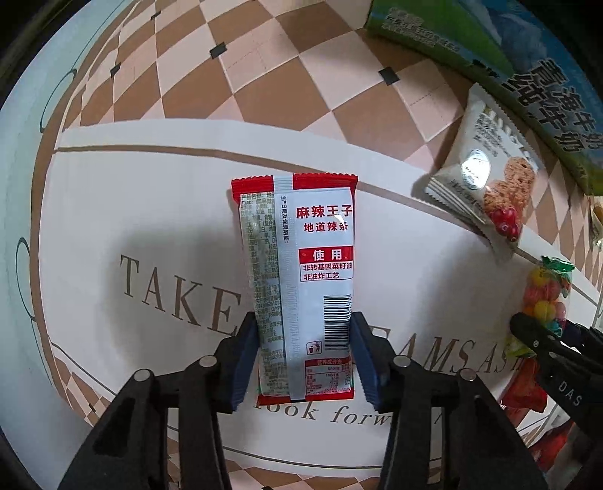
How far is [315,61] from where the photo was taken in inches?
4.53

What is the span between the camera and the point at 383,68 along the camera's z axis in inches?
4.48

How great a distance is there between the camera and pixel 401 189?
0.403ft

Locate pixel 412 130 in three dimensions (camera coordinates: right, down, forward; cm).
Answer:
(7.0, -8.1, 12.0)

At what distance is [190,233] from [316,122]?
10.2 cm

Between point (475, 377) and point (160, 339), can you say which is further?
point (160, 339)

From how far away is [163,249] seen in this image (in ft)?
0.433

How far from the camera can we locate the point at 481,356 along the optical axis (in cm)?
13.5

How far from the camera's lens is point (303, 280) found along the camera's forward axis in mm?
113

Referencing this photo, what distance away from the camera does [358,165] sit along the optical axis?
12.2 centimetres

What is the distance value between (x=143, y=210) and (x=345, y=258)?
0.136 metres

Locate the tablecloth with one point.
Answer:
(264, 75)

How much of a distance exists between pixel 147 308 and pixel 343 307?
0.446 feet

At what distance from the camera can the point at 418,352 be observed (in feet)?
0.440

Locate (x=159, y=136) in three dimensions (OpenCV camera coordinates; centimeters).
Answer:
(-10.1, -8.5, 12.3)

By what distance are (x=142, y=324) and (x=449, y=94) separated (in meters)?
0.290

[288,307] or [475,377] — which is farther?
[288,307]

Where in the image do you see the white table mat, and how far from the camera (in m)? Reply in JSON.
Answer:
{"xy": [150, 226], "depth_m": 0.130}
